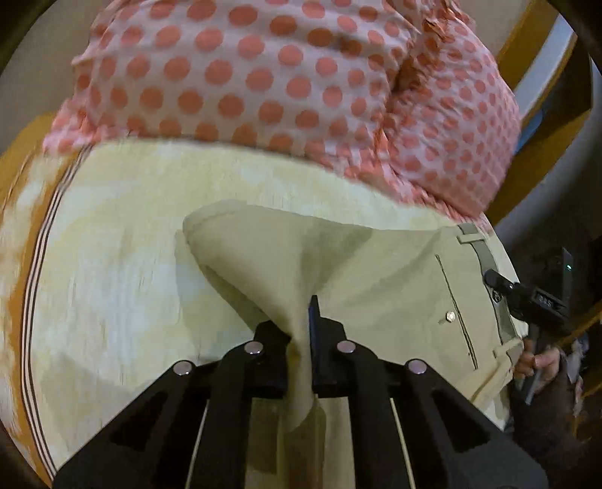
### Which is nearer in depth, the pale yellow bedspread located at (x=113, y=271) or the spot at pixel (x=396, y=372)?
The spot at pixel (x=396, y=372) is closer to the camera.

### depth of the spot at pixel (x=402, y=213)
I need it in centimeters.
I'd estimate 31.1 cm.

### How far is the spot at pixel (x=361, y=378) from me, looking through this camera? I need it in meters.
That's 0.064 m.

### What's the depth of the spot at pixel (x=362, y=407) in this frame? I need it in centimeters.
Around 5.3 cm.

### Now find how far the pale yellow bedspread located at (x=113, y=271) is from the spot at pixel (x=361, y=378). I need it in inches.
Approximately 6.3 in.

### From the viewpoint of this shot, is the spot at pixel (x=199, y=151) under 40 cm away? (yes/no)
yes

